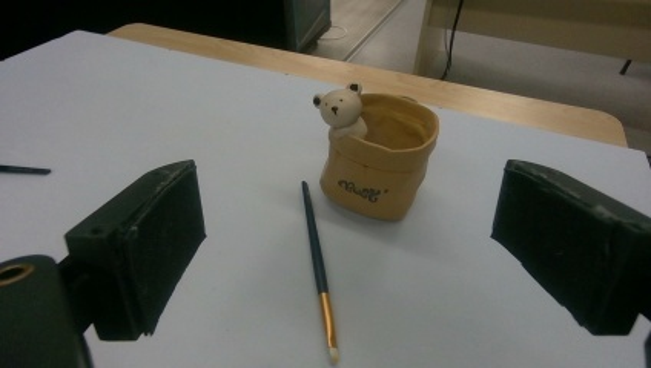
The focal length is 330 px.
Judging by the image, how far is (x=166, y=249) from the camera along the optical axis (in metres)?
0.074

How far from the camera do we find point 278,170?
1.025 feet

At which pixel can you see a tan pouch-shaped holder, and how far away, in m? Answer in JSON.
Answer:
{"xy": [378, 155], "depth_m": 0.222}

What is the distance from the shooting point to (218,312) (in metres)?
0.220

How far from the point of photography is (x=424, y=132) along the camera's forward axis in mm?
253

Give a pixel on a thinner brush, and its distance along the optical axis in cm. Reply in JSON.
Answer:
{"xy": [318, 262], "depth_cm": 24.1}

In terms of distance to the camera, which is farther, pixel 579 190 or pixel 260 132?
pixel 260 132

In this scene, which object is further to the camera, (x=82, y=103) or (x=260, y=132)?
(x=82, y=103)

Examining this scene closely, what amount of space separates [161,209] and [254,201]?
0.707ft

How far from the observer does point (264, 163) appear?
321 millimetres

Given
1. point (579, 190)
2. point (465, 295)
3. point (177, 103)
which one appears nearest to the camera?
point (579, 190)

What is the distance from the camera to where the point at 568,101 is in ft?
5.310

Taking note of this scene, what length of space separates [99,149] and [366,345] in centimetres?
31.9

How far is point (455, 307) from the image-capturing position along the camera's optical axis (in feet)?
0.717

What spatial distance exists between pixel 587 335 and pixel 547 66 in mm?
2136

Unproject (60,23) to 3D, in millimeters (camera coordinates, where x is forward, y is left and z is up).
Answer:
(1083, 863, 524)

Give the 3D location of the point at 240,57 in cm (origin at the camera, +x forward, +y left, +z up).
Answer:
(51.6, 13.1, 19.6)

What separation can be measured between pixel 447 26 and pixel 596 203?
1.529 m

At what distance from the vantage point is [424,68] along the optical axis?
1.634 meters
